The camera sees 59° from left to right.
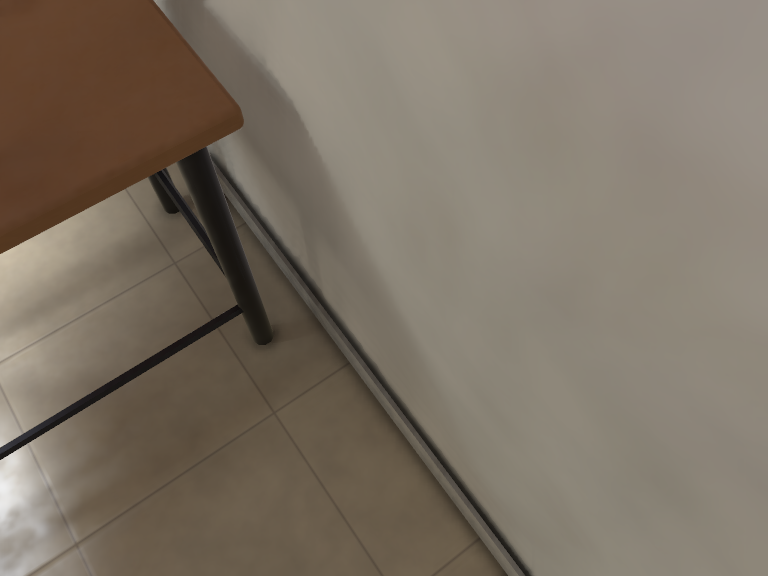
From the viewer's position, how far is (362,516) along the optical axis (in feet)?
4.68

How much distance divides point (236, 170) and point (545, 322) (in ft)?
3.63

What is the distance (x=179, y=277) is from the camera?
66.53 inches

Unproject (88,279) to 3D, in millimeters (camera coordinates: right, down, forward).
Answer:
(-740, -21, 1687)

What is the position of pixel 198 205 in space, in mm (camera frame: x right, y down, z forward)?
(-300, -134, 1091)

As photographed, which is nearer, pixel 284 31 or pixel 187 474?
pixel 284 31

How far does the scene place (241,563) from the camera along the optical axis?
138.4cm

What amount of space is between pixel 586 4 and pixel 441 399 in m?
0.84

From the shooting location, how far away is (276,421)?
4.990 feet

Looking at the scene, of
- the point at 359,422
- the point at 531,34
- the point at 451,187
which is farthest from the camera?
the point at 359,422

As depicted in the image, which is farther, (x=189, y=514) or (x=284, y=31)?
(x=189, y=514)

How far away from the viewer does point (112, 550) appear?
4.576ft

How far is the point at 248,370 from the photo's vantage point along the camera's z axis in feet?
5.17

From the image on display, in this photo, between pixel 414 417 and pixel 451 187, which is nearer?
pixel 451 187

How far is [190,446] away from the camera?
1495 millimetres

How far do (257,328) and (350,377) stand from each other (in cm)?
24.3

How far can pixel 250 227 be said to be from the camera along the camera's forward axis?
1747mm

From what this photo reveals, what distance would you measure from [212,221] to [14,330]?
808 mm

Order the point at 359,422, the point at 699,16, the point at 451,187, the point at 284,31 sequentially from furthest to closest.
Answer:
1. the point at 359,422
2. the point at 284,31
3. the point at 451,187
4. the point at 699,16

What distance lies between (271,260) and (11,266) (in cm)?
65.6

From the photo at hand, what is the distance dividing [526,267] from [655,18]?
30.4 centimetres

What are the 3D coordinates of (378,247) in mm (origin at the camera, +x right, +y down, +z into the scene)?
(-8, -60, 993)

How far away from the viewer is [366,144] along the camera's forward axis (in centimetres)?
81.4
